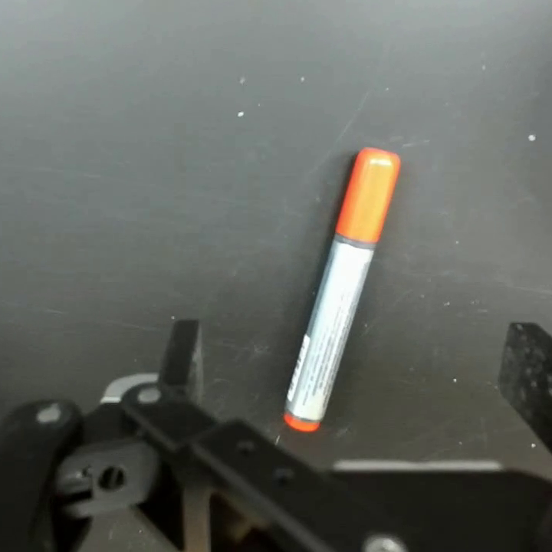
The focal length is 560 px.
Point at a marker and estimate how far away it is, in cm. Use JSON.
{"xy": [379, 163], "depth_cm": 22.4}
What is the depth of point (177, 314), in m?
0.26
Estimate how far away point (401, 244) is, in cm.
24.9
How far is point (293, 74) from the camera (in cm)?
22.7
